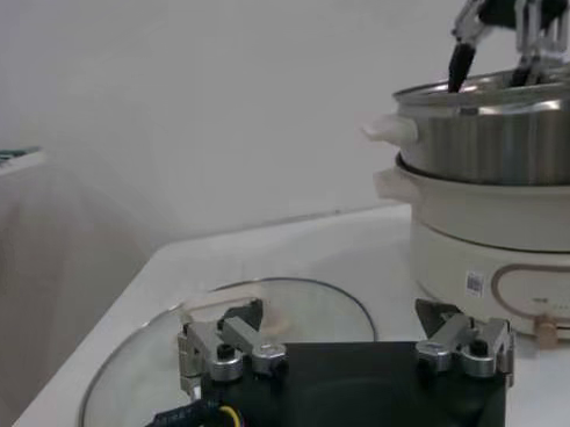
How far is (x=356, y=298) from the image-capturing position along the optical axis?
17.40 inches

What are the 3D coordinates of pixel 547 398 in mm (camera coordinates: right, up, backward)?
(198, -140, -266)

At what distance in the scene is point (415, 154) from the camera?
0.362m

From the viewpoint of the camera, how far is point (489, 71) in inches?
24.65

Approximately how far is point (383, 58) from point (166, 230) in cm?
49.9

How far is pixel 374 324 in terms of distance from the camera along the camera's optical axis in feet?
1.260

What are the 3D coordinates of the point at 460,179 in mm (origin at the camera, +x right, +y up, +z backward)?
(150, 29, -314)

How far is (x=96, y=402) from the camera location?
365 millimetres

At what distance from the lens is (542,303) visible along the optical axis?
0.968 ft

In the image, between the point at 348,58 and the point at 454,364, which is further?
the point at 348,58

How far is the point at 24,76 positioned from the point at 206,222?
14.71 inches

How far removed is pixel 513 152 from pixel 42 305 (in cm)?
87.0

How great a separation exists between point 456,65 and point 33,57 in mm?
650

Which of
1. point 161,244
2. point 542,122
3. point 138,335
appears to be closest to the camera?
point 542,122

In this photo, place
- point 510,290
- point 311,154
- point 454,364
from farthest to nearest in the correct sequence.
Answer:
point 311,154 → point 510,290 → point 454,364

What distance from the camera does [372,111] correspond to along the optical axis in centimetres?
66.0

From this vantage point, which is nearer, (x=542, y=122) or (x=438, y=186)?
(x=542, y=122)

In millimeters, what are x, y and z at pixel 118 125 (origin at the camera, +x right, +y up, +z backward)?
(-283, 150, -683)

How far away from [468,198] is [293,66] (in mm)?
427

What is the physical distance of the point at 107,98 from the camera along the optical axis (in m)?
0.669

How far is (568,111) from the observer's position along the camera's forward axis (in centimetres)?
24.2

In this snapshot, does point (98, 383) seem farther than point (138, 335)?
No

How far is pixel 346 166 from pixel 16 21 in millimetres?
575
